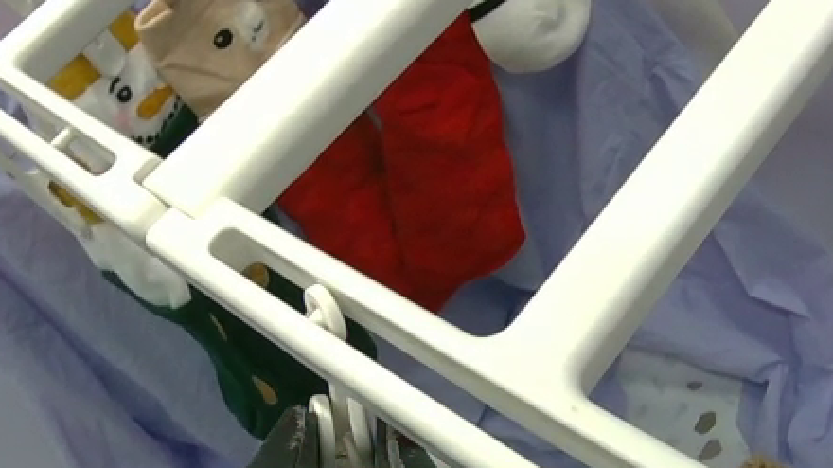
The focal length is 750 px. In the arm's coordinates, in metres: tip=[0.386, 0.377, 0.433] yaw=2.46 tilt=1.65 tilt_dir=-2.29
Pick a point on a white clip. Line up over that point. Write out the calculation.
White clip: pixel (339, 421)
Spot straight below the gripper: (346, 427)
Error right in the image ≈ 0.006 m
Error up in the image ≈ -0.011 m
Image right, in the arm's axes = (cos(yaw), sin(yaw)) = (cos(2.46), sin(2.46)) = (-0.777, 0.630)
Image up, in the arm's axes = (-sin(yaw), cos(yaw)) = (-0.630, -0.777)
Move = error right · image right + error up · image up = 0.006 · (-0.777, 0.630) + (-0.011) · (-0.630, -0.777) = (0.002, 0.012) m
Target = tip + move = (0.386, 0.377) + (0.002, 0.012) = (0.388, 0.389) m
Distance to move = √(0.002² + 0.012²) = 0.012 m
Lined up before the move (within 0.02 m)? 0.012 < 0.02, so yes
